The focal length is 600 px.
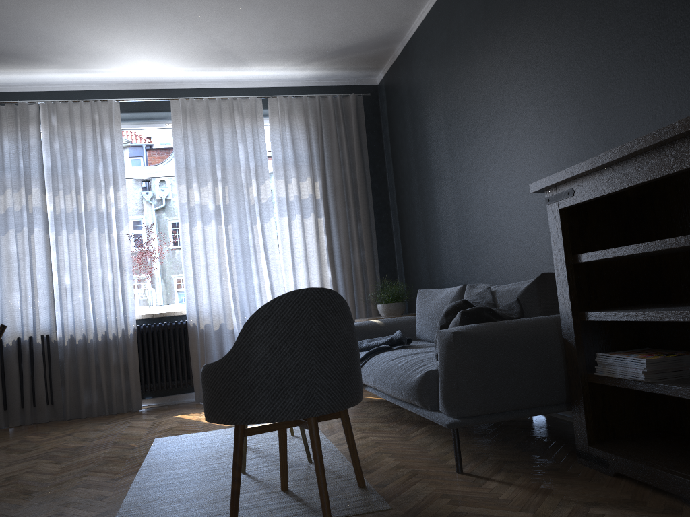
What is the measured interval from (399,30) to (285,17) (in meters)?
1.02

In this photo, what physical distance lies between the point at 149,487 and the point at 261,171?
3.43m

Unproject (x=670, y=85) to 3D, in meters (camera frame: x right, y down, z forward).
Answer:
(1.28, -0.72, 2.35)

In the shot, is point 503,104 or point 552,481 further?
point 503,104

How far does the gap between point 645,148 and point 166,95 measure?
15.7 feet

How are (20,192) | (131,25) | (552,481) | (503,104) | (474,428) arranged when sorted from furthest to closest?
1. (20,192)
2. (131,25)
3. (503,104)
4. (474,428)
5. (552,481)

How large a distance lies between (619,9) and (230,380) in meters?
2.25

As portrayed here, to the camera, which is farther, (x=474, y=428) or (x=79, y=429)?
(x=79, y=429)

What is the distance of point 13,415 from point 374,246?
137 inches

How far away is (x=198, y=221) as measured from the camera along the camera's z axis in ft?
17.9

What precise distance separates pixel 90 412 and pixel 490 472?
3897mm

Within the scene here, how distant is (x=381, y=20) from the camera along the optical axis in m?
4.83

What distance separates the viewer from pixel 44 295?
16.9 ft

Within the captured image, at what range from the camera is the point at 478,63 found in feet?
12.9

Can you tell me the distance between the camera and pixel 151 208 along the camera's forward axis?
575 centimetres

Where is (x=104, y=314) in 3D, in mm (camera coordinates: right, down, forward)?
(-2099, 402, 5220)

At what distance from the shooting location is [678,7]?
89.7 inches

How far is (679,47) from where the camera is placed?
7.50 feet

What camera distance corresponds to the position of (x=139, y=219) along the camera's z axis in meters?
5.71

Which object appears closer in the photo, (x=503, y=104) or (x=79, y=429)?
(x=503, y=104)

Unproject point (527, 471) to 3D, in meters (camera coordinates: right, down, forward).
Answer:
(0.73, 0.82, 2.40)

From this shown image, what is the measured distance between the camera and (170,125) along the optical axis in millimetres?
5823

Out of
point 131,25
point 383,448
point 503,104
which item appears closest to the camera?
point 383,448
